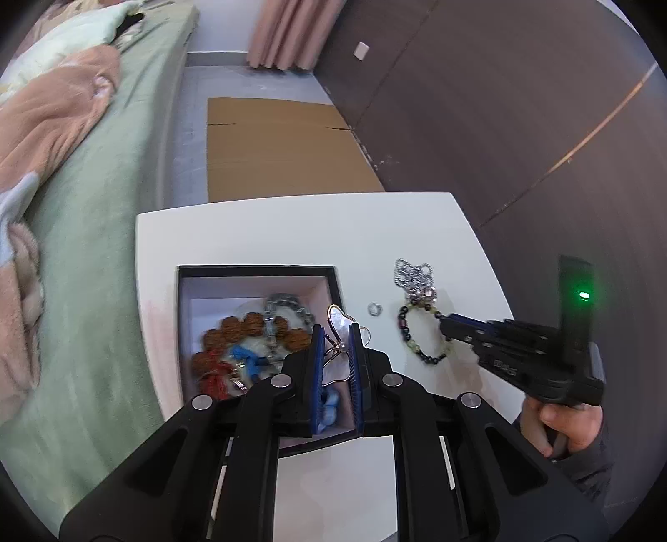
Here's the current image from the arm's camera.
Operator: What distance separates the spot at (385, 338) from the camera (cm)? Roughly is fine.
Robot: 24
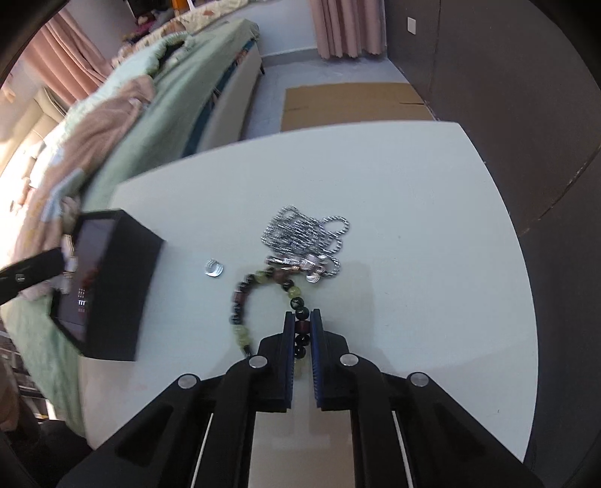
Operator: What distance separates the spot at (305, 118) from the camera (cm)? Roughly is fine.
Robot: 88
